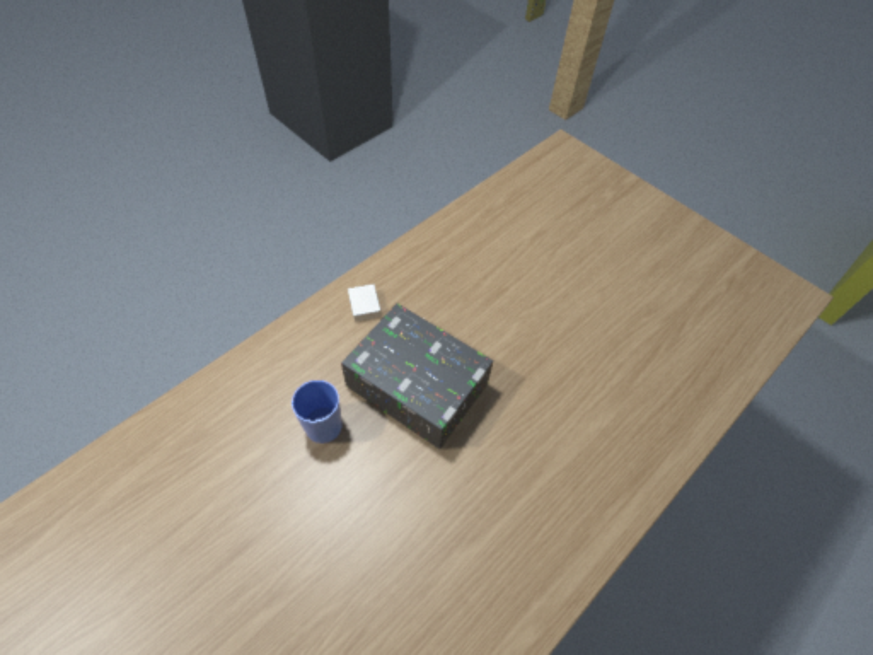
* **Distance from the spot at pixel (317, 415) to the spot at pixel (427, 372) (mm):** 169
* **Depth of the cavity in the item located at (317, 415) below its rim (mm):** 73
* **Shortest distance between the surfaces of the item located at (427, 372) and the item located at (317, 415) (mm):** 37
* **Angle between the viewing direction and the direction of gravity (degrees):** 34
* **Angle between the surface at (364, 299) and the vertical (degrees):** 90
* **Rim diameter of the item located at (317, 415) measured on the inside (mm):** 57
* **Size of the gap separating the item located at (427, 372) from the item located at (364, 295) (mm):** 35
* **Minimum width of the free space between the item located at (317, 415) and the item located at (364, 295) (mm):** 152
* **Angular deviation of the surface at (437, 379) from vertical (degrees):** 90
